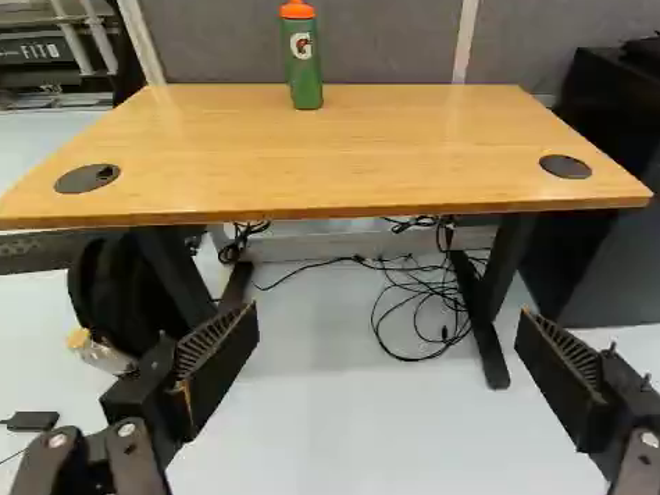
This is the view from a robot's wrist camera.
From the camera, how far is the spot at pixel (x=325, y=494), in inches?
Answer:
31.0
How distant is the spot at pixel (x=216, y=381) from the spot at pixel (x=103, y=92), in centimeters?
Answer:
372.6
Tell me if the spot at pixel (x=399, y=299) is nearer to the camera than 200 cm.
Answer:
yes
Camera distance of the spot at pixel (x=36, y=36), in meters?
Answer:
2.637
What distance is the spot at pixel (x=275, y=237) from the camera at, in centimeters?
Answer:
132.4
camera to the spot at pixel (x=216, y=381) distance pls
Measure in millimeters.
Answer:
150
